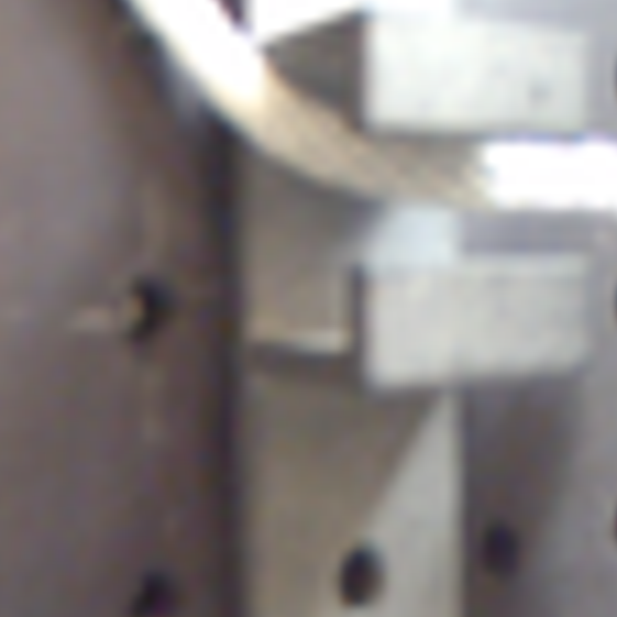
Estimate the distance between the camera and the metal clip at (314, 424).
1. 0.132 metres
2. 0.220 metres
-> 1. 0.132 metres
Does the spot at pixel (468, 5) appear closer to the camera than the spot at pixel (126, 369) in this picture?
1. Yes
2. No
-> 2. No
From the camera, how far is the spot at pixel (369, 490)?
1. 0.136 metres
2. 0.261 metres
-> 1. 0.136 metres
